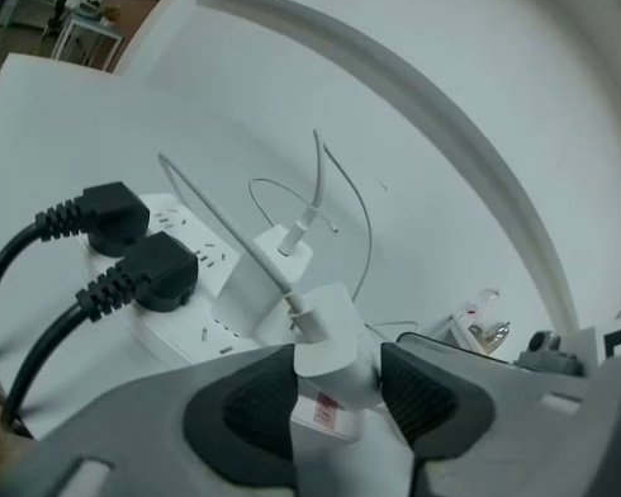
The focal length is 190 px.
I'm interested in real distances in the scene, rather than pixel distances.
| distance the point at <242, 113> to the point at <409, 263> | 52.4 inches. |
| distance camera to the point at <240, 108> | 40.4 inches. |
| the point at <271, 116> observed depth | 38.8 inches. |
